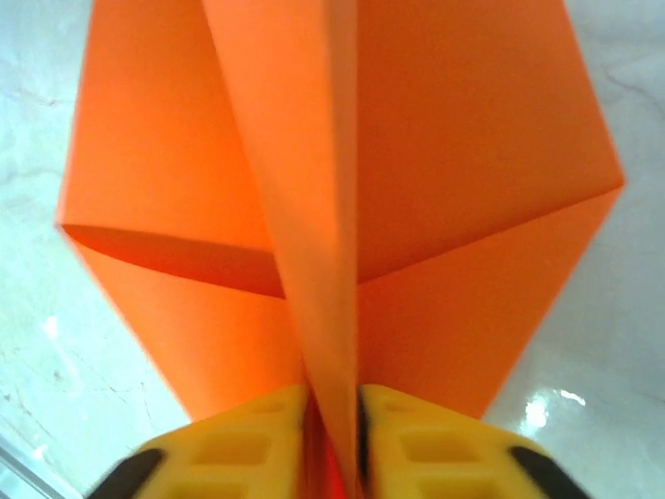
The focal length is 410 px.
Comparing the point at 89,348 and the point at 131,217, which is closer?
the point at 131,217

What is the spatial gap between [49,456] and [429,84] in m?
0.19

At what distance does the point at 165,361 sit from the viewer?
0.317 ft

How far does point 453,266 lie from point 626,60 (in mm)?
44

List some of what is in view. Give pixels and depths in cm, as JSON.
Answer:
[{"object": "paper plane", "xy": [468, 156], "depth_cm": 7.6}]

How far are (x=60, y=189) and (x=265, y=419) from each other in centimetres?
9.2

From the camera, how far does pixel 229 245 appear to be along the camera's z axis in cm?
8.9

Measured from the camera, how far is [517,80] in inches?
2.77

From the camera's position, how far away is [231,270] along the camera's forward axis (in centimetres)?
9.0

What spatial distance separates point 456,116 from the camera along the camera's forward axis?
75mm

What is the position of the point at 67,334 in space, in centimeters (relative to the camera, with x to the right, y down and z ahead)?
(-8.7, 2.8, 13.5)

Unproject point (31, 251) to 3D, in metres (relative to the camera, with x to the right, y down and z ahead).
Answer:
(-0.094, 0.000, 0.129)

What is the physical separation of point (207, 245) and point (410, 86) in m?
0.05

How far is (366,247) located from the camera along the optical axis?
0.278ft

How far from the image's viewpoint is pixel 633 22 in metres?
0.06

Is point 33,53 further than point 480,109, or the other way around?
point 33,53

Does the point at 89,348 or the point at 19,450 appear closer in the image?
the point at 89,348

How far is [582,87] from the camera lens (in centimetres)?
6.8
